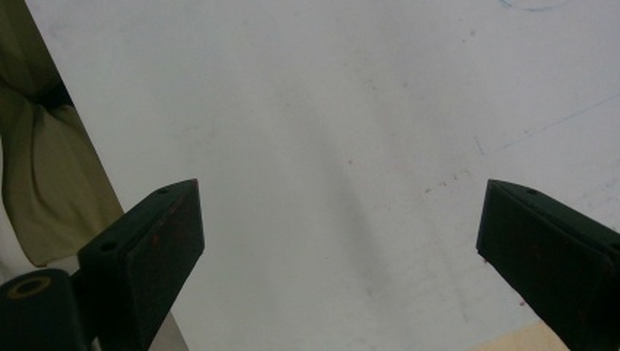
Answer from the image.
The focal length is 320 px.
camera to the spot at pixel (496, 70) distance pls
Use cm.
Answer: 21 cm
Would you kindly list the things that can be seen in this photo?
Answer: There are two dark gripper fingers, a marked white surface, some olive-green fabric at the left and a tan patch at the bottom right.
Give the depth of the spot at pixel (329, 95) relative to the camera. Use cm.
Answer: 22 cm
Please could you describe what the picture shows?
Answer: A pair of dark gripper fingers is held open over a whitish surface with faint blue lines and small dark specks, with crumpled olive-green fabric beyond its left edge.
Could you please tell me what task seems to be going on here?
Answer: No clear task; the gripper is open and empty.
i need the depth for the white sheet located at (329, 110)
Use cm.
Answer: 22 cm
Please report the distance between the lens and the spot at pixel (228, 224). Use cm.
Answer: 23 cm
